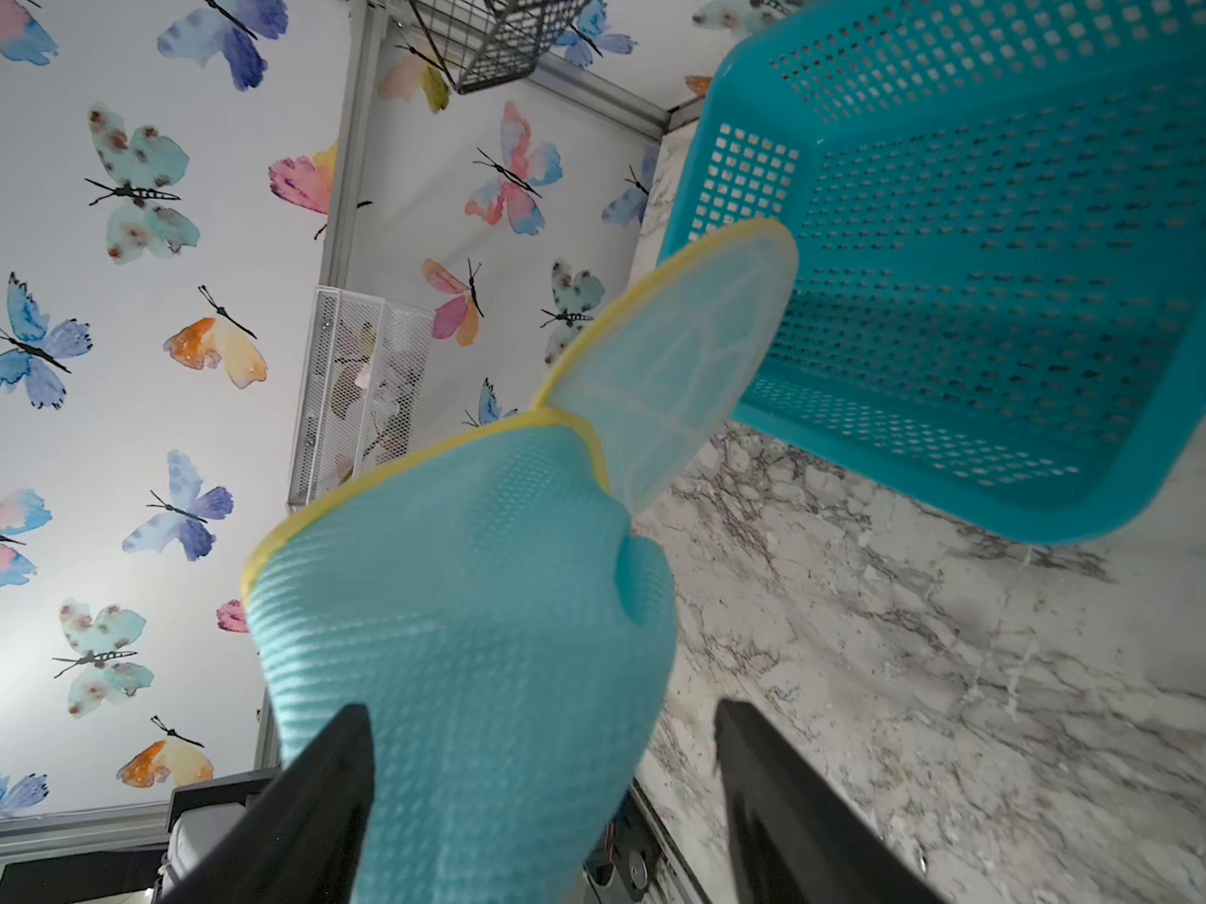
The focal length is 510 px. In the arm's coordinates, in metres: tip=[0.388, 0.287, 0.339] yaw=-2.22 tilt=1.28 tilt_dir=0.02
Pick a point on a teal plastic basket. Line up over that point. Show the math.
Teal plastic basket: pixel (997, 161)
Going straight down, the gripper lands at: (1201, 707)
Error right in the picture ≈ 0.014 m (measured in the arm's xy plane; from this camera angle, the point appears left of the landing spot)
Error up in the picture ≈ 0.294 m
Picture right, in the arm's axes = (cos(yaw), sin(yaw)) = (cos(-2.22), sin(-2.22)) = (-0.605, -0.797)
Picture up, in the arm's axes = (-sin(yaw), cos(yaw)) = (0.797, -0.605)
Move = error right × picture right + error up × picture up = 0.014 × (-0.605, -0.797) + 0.294 × (0.797, -0.605) = (0.226, -0.189) m
Target = tip + move = (0.388, 0.287) + (0.226, -0.189) = (0.614, 0.098) m
Length of the move = √(0.226² + (-0.189)²) = 0.295 m
Lined up before the move (within 0.02 m)? 0.295 ≥ 0.02, so no
